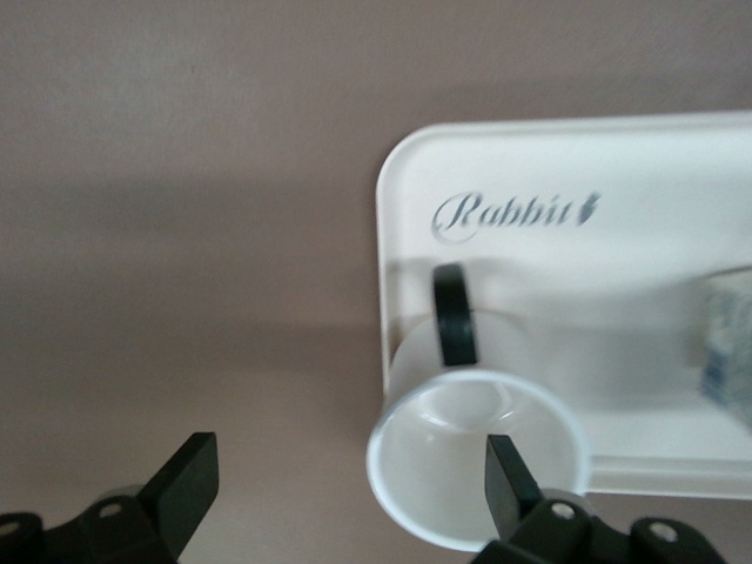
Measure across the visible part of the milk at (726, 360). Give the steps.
Actual size: about 7.0 cm
Edge pixels: (726, 274), (726, 410)
Apparent size = 410 - 274 = 136 px
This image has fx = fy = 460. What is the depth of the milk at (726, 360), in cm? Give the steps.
Depth = focal length * actual size / apparent size = 460 * 7.0 / 136 = 23.7 cm
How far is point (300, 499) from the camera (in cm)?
32.8
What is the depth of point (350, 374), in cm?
29.1
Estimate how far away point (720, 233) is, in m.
0.24
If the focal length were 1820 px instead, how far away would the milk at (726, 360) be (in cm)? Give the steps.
Depth = focal length * actual size / apparent size = 1820 * 7.0 / 136 = 93.7 cm
